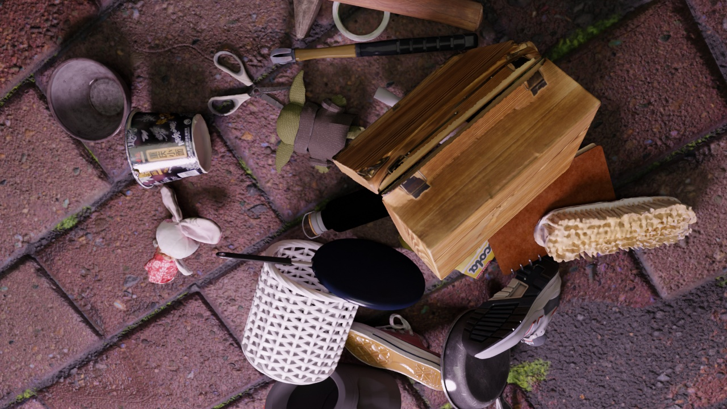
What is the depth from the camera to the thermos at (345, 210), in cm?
93.7
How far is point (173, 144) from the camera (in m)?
0.858
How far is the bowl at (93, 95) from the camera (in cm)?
92.7
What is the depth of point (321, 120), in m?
0.857
